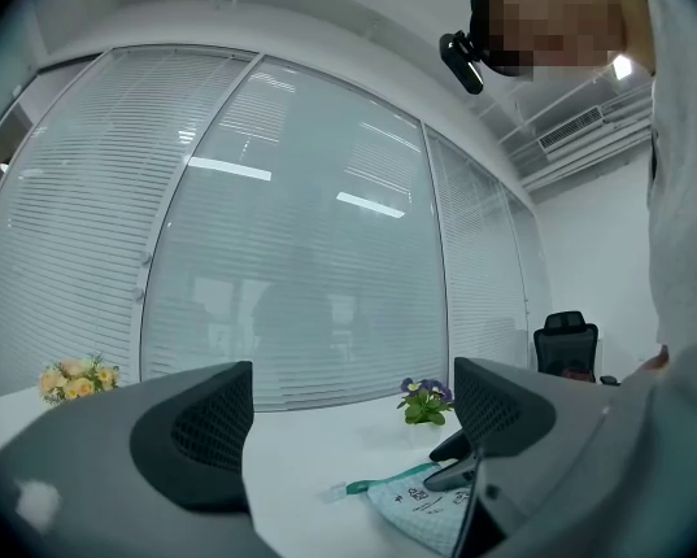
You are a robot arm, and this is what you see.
[request] closest to cam between the point at (499, 164) and the point at (522, 317)?
[reply] point at (522, 317)
[request] What distance separates the point at (204, 291) from the camera, in metres? Digits only.
[reply] 0.470
[request] Range to the point at (275, 384), in metres? Digits only.
[reply] 0.511
[request] Which would the camera see as farther away: the point at (456, 247) or the point at (252, 170)?
[reply] point at (456, 247)
[request] What's the distance from my viewpoint to the point at (504, 248), in metres? Digits only.
[reply] 1.204
[request] how far apart the point at (456, 247) and the point at (204, 291)
(in metres) Digits only.
[reply] 1.078
